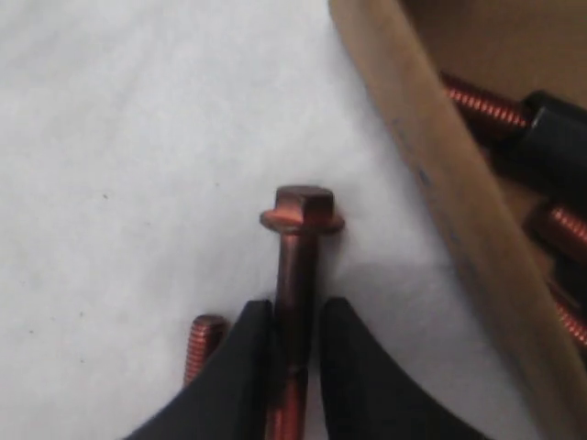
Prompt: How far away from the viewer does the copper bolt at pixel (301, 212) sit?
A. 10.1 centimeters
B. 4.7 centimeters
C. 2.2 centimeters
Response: A.

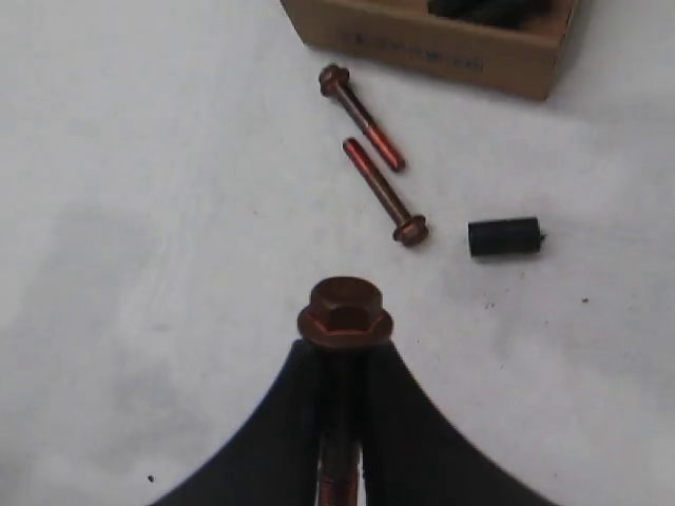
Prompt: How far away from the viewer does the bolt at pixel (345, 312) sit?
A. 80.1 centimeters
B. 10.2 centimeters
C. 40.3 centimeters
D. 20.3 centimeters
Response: B.

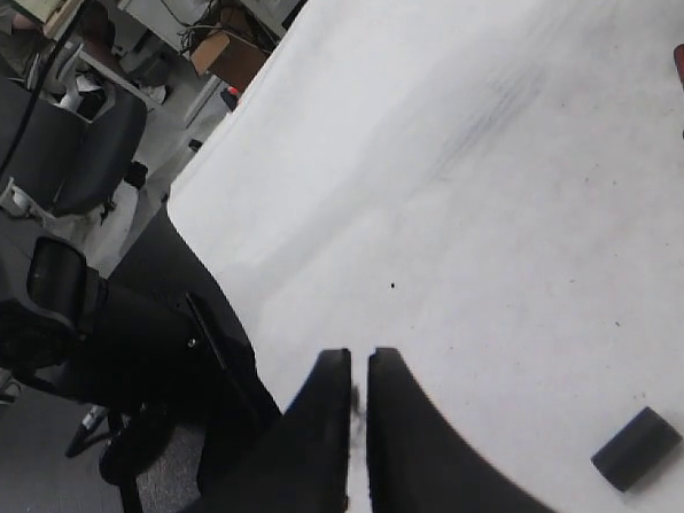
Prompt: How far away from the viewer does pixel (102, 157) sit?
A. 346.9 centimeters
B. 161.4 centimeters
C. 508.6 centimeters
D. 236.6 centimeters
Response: D.

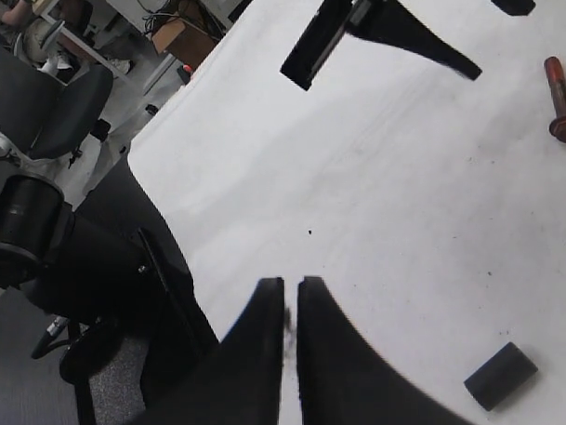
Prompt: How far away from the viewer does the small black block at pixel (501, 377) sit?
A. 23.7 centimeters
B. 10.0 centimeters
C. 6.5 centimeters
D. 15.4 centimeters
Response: A.

